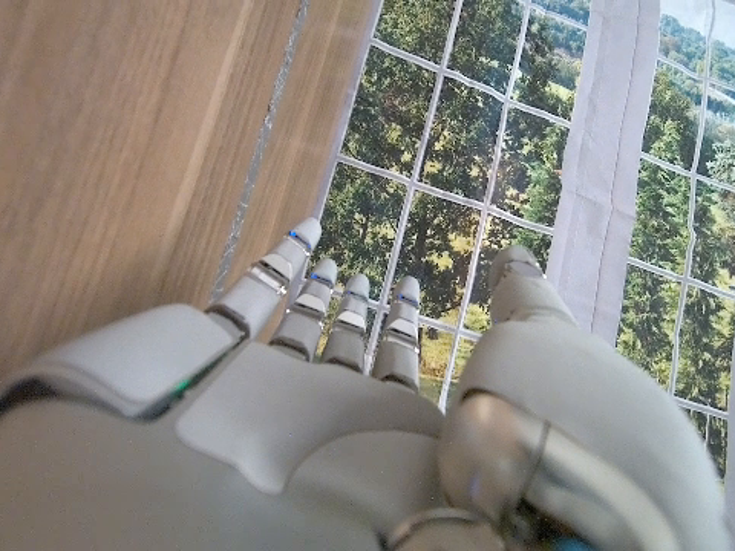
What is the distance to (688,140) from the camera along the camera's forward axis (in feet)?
2.122

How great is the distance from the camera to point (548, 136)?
608 millimetres

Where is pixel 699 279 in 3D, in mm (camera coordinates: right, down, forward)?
(594, 7, 602)

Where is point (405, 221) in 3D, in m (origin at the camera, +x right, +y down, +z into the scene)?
(0.061, -0.080, 0.552)

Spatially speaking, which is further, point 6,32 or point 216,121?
point 216,121

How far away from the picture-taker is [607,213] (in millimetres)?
599

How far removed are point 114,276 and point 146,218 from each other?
0.029 m

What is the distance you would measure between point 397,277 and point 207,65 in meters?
0.394

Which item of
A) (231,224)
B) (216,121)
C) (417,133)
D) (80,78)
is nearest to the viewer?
(80,78)

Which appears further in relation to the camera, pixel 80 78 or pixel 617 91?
pixel 617 91

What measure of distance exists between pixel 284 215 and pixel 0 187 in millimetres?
289

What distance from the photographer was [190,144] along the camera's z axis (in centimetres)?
18.5

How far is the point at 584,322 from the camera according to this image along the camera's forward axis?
0.562 meters

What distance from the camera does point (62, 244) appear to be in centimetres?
12.5

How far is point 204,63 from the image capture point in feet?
0.592

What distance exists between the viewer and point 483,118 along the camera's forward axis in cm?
59.2

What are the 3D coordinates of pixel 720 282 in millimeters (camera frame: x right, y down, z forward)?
(637, 12, 606)

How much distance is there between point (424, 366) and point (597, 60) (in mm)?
625

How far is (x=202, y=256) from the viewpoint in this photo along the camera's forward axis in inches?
9.06

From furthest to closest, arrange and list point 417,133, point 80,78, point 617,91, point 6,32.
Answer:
point 617,91
point 417,133
point 80,78
point 6,32

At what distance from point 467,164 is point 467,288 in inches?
7.65

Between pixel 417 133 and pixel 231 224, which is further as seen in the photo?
pixel 417 133

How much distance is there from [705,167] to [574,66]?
0.997 ft
